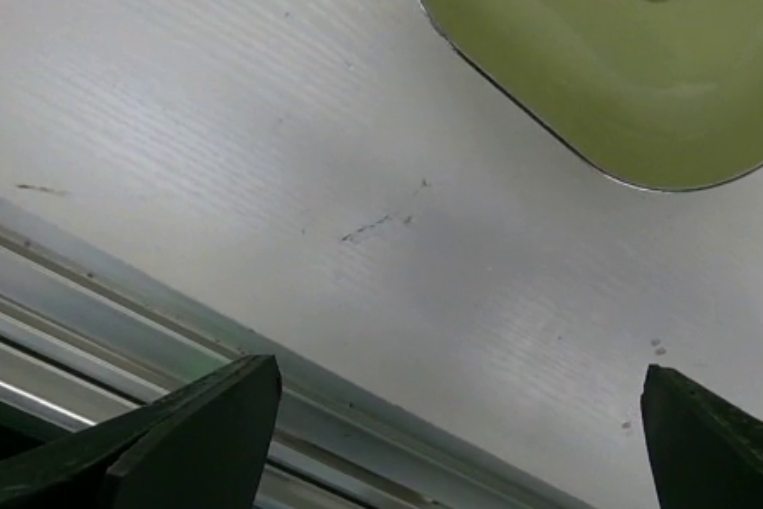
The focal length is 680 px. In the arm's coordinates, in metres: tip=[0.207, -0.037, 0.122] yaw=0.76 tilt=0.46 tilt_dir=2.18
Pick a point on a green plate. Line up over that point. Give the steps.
Green plate: at (677, 25)
Spot straight below the gripper: (445, 217)
Error right in the picture ≈ 0.078 m
Error up in the picture ≈ 0.068 m
Picture right, in the arm's axes = (cos(yaw), sin(yaw)) = (cos(0.76), sin(0.76)) = (0.725, 0.689)
Picture up, in the arm's axes = (-sin(yaw), cos(yaw)) = (-0.689, 0.725)
Move = error right × picture right + error up × picture up = 0.078 × (0.725, 0.689) + 0.068 × (-0.689, 0.725) = (0.010, 0.103) m
Target = tip + move = (0.207, -0.037) + (0.010, 0.103) = (0.217, 0.066) m
Distance to move = √(0.010² + 0.103²) = 0.103 m
Lined up to begin with (within 0.02 m)? 0.103 ≥ 0.02, so no
